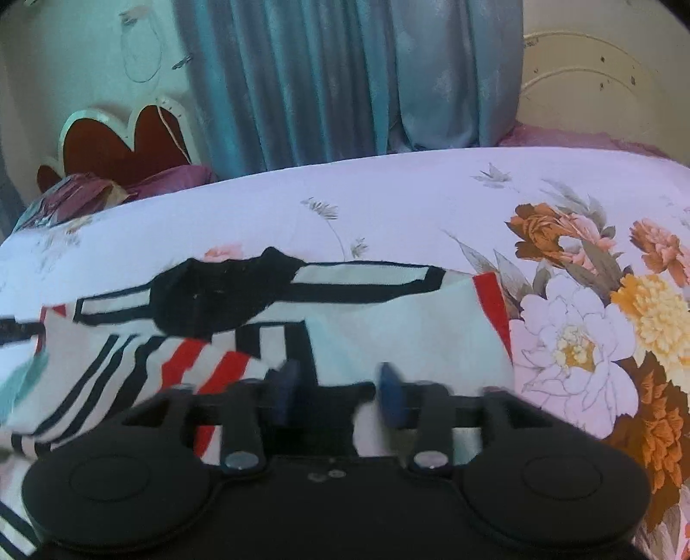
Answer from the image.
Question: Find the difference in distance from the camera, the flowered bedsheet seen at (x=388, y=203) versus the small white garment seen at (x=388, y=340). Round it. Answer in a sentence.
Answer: My estimate is 14 centimeters.

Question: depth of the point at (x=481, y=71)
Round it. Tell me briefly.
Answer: 100 centimeters or so.

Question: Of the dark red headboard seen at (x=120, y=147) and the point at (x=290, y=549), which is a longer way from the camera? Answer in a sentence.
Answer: That's the dark red headboard seen at (x=120, y=147).

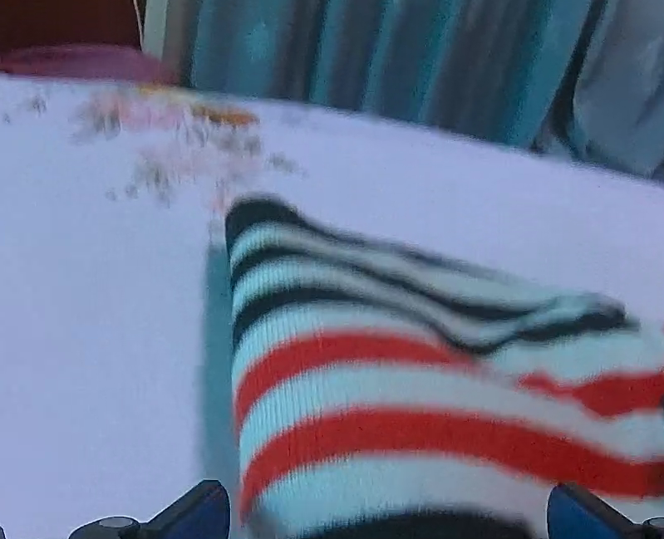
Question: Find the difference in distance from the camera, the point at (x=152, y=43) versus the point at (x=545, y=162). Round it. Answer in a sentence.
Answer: My estimate is 89 centimeters.

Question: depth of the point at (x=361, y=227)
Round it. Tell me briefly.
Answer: 37 centimeters or so.

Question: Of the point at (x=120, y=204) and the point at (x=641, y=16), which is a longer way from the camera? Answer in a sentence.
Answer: That's the point at (x=641, y=16).

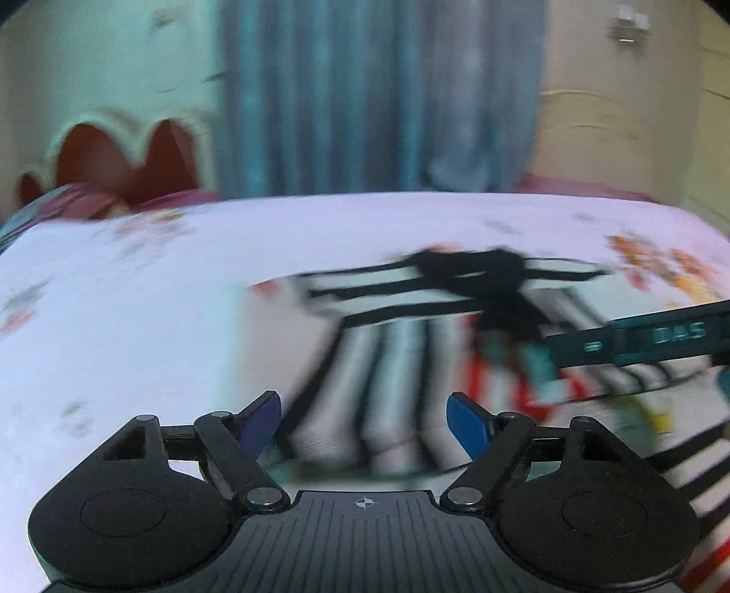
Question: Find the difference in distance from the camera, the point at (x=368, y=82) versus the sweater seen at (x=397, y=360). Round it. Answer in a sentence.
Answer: My estimate is 97 centimeters.

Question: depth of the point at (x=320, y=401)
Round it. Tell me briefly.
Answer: 23 centimeters or so.

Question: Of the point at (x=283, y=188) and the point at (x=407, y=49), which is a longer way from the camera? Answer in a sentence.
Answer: That's the point at (x=283, y=188).

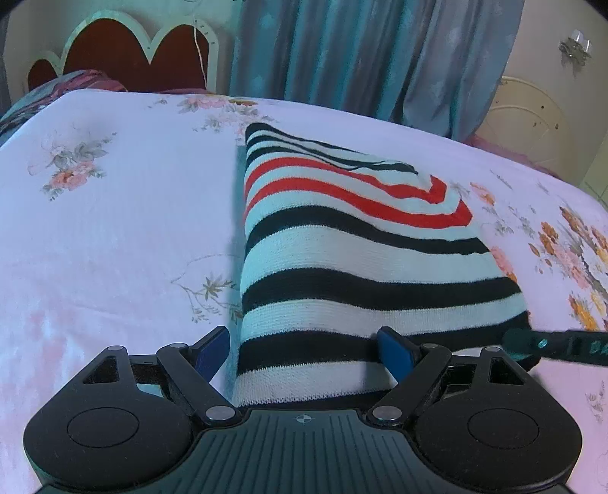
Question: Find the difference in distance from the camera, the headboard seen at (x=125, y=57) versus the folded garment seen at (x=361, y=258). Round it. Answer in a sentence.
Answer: My estimate is 84 centimeters.

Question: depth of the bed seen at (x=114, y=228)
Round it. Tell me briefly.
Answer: 21 centimeters or so.

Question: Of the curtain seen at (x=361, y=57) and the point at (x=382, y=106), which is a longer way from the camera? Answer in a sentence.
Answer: That's the point at (x=382, y=106).

